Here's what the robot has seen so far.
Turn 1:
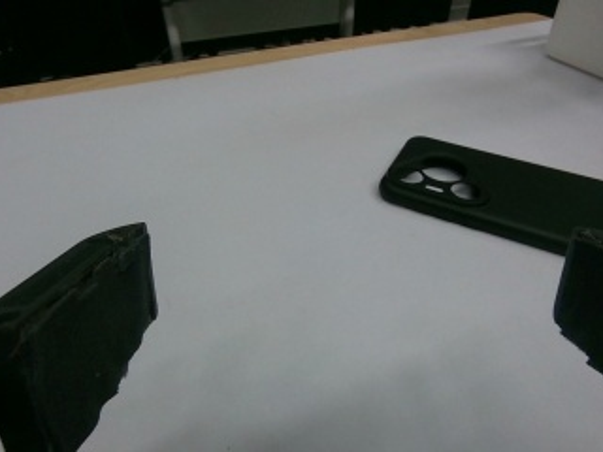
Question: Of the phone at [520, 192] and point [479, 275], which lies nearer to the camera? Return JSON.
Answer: {"value": "point [479, 275]"}

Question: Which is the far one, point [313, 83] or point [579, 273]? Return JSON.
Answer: {"value": "point [313, 83]"}

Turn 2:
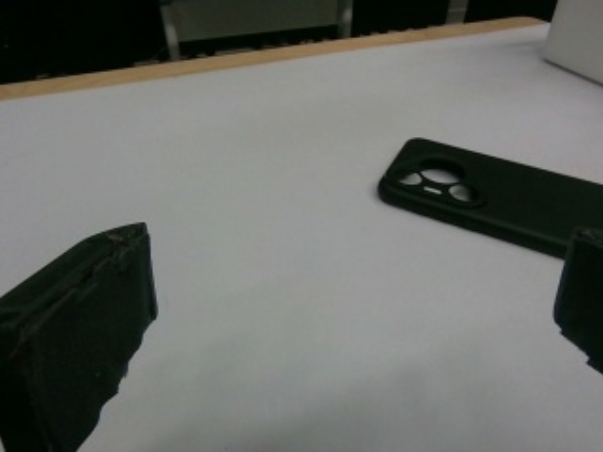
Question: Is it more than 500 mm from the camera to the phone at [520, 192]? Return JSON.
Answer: {"value": false}

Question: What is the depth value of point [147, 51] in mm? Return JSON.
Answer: {"value_mm": 1621}

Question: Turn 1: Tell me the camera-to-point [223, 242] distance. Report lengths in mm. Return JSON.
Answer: {"value_mm": 229}

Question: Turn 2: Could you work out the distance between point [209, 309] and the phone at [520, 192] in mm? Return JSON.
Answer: {"value_mm": 196}

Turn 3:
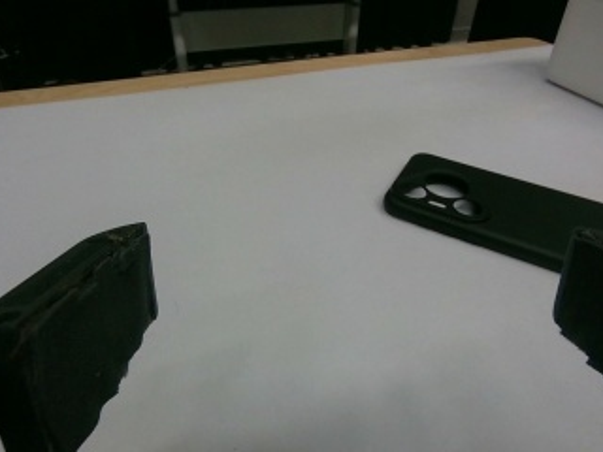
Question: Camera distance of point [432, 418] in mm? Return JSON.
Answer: {"value_mm": 161}

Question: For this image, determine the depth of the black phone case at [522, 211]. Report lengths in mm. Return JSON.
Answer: {"value_mm": 252}

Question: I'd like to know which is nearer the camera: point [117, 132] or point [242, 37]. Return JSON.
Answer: {"value": "point [117, 132]"}

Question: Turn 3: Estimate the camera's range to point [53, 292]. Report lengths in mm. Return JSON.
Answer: {"value_mm": 65}

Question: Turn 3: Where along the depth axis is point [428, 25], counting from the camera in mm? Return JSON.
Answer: {"value_mm": 2487}

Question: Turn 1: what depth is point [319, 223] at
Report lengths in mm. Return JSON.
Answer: {"value_mm": 240}

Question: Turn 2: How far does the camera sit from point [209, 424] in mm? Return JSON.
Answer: {"value_mm": 154}

